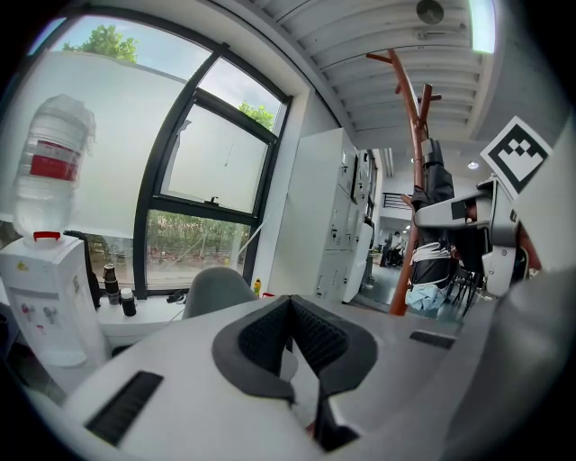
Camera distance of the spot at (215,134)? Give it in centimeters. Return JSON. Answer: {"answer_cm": 83.7}
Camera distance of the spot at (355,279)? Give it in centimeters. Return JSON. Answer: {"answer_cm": 153.2}
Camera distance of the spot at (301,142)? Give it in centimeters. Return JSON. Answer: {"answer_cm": 103.4}
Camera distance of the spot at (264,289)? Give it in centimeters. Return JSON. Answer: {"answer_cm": 112.1}
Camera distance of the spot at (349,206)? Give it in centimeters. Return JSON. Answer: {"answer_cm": 103.5}
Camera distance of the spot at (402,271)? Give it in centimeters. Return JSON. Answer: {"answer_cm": 19.6}
